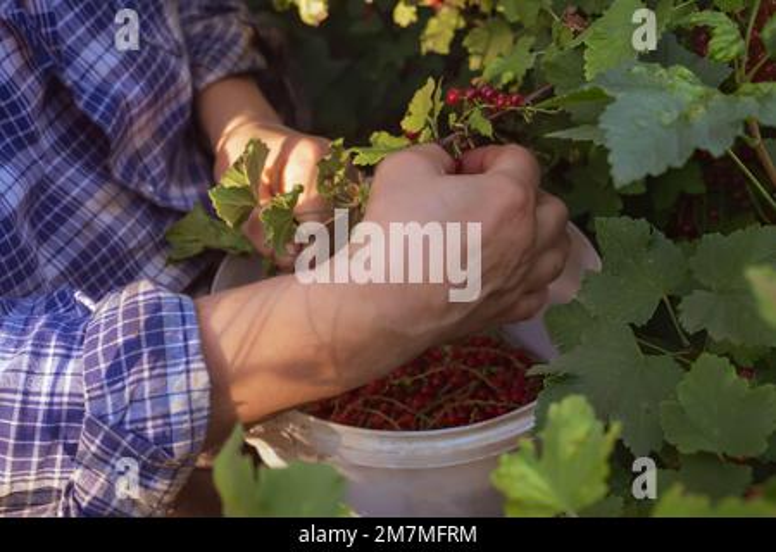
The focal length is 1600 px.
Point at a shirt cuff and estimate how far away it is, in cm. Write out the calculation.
Position in the image: (138, 404)
Edges: (121, 514), (157, 287)
Size in the image = sqrt((157 - 121)^2 + (514 - 287)^2) = 230 px
True size ≈ 14.5 cm
Depth = focal length * true size / size in the image = 1600 * 14.5 / 230 = 100.9 cm
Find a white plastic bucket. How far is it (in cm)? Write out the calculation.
Position in the image: (413, 452)
Edges: (271, 466), (599, 266)
Size in the image = sqrt((599 - 271)^2 + (466 - 266)^2) = 384 px
True size ≈ 25.9 cm
Depth = focal length * true size / size in the image = 1600 * 25.9 / 384 = 107.9 cm
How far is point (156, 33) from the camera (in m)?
1.223
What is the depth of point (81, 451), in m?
1.014
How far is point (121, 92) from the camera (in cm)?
117.7
